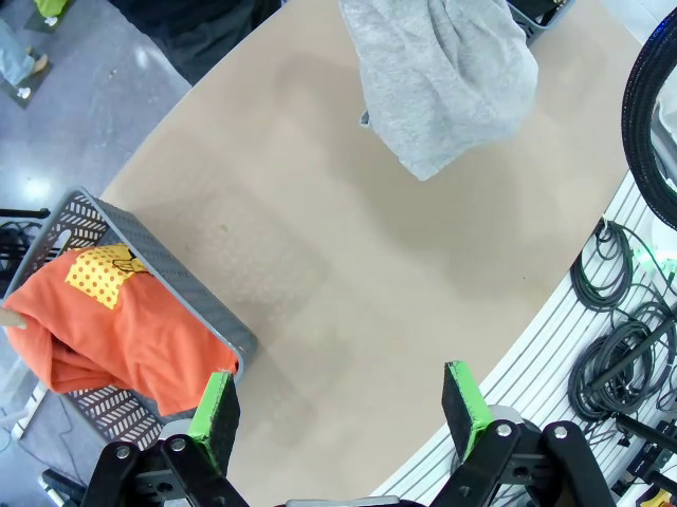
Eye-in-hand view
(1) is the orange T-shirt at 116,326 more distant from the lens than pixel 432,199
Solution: no
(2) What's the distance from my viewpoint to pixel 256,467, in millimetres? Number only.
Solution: 486
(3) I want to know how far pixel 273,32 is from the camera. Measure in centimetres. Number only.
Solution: 51.2
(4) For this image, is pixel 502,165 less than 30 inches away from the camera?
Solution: yes
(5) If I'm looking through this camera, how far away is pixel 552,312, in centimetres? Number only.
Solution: 63.7
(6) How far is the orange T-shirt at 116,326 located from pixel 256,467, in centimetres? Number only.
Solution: 27.8
